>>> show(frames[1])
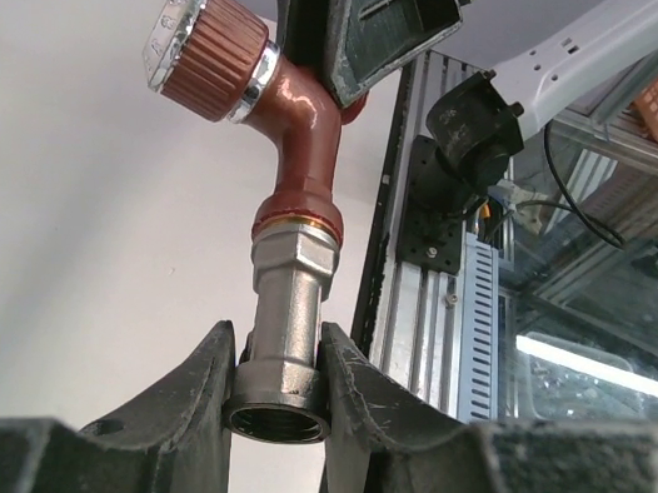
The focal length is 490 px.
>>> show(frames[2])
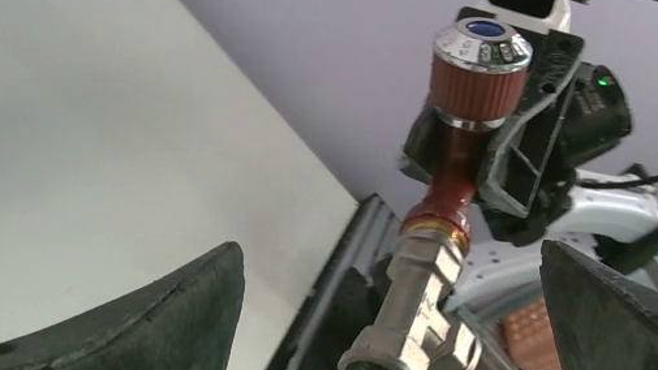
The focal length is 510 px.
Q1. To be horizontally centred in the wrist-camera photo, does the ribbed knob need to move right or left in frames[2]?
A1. Left

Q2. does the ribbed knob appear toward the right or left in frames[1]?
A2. Left

